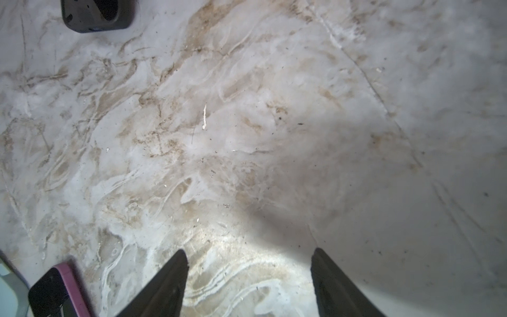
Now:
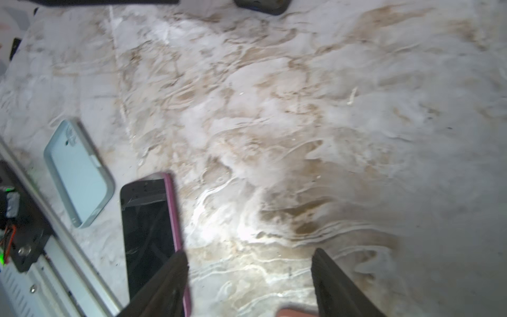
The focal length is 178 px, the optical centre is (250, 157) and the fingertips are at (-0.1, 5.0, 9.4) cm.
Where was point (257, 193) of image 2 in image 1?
[149, 256]
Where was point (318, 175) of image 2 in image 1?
[197, 218]
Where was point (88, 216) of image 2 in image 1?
out of view
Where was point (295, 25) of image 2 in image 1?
[134, 54]
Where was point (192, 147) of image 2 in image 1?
[81, 224]
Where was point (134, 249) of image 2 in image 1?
out of view
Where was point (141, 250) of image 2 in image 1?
out of view
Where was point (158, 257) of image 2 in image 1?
out of view
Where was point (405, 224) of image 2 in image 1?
[287, 247]
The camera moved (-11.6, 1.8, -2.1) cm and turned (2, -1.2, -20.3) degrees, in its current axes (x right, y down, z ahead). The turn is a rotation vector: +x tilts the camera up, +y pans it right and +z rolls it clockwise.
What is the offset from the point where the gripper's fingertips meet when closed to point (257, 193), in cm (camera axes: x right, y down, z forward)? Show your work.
Same point in image 1: (149, 256)
Lens distortion: small
With the camera's turn undone = (149, 256) rotated by (-2, 1.2, 20.3) degrees = (123, 222)
Disparity in x = 123 - 257 = -134 px
Pixels from centre = 123 - 250 = -127 px
Depth = (focal length * move right - pixels from centre * move ahead) / disparity = (178 * (-11.6) - (-127) * (-2.1)) / (-134) = (-2064.8 - 266.7) / (-134) = -2331.5 / (-134) = 17.4 cm
Right of the camera ≈ 0.6 cm
Down from the camera ≈ 3.3 cm
Offset = (right, down, depth) - fingertips = (0.6, 3.3, 17.4) - (-0.1, 5.0, 9.4) = (0.7, -1.7, 8.0) cm
Is that point where the fingertips would close? no
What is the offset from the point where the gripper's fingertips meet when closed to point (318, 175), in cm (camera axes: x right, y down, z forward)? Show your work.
Same point in image 1: (197, 218)
Lens distortion: small
With the camera's turn undone = (197, 218) rotated by (-2, 1.2, 20.3) degrees = (181, 203)
Disparity in x = 181 - 318 = -137 px
Pixels from centre = 181 - 250 = -69 px
Depth = (focal length * move right - pixels from centre * move ahead) / disparity = (178 * (-11.6) - (-69) * (-2.1)) / (-137) = (-2064.8 - 144.9) / (-137) = -2209.7 / (-137) = 16.1 cm
Right of the camera = (x - centre x) * depth / focal length = (318 - 250) * 16.1 / 178 = 6.2 cm
Down from the camera = (y - centre y) * depth / focal length = (175 - 157) * 16.1 / 178 = 1.6 cm
Offset = (right, down, depth) - fingertips = (6.2, 1.6, 16.1) - (-0.1, 5.0, 9.4) = (6.3, -3.4, 6.7) cm
Is that point where the fingertips would close? no
